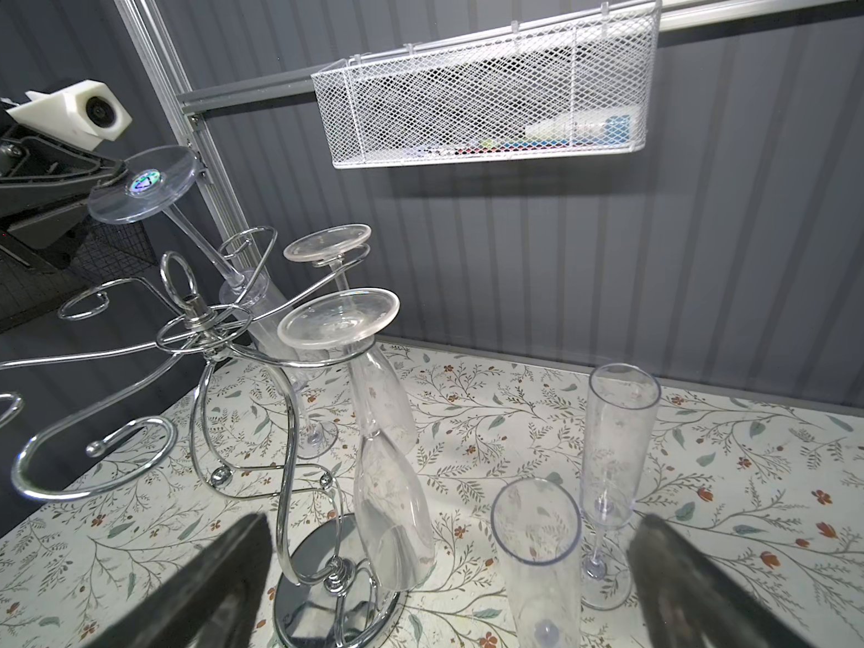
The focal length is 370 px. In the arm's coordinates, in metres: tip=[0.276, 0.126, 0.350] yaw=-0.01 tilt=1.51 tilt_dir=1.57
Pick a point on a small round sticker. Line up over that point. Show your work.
Small round sticker: at (148, 178)
Going straight down, the gripper lands: below the image
Gap right in the image ≈ -0.187 m
Gap up in the image ≈ 0.199 m
Image right, in the arm's axes = (cos(yaw), sin(yaw)) = (cos(-0.01), sin(-0.01)) = (1.000, -0.010)
Image up, in the arm's axes = (-sin(yaw), cos(yaw)) = (0.010, 1.000)
Move = gap right * image right + gap up * image up = -0.187 * (1.000, -0.010) + 0.199 * (0.010, 1.000) = (-0.185, 0.201) m
New position = tip + move = (0.276, 0.126) + (-0.185, 0.201) = (0.091, 0.327) m
Length of the move = sqrt((-0.185)^2 + 0.201^2) = 0.273 m
Lined up already (within 0.02 m)? 0.273 >= 0.02, so no
